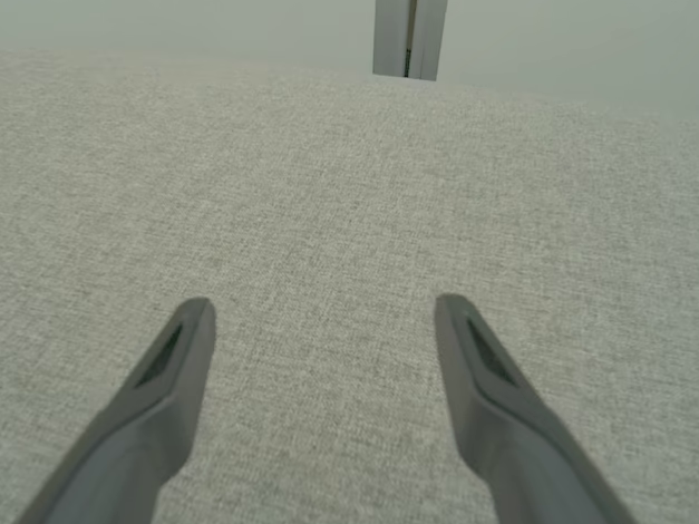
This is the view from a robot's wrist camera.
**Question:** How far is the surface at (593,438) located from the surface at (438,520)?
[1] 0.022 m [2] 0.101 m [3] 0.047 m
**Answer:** 3

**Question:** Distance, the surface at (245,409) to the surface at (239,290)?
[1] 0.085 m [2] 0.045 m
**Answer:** 2

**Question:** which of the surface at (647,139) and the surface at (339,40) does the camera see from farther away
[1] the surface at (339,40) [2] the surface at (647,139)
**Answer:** 1

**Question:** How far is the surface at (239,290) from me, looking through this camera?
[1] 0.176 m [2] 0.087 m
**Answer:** 1

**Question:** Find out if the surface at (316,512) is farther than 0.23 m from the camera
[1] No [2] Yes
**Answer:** 1

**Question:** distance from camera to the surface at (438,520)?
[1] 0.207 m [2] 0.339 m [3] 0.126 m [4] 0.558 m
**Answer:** 3

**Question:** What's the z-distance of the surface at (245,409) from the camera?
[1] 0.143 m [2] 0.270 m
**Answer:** 1

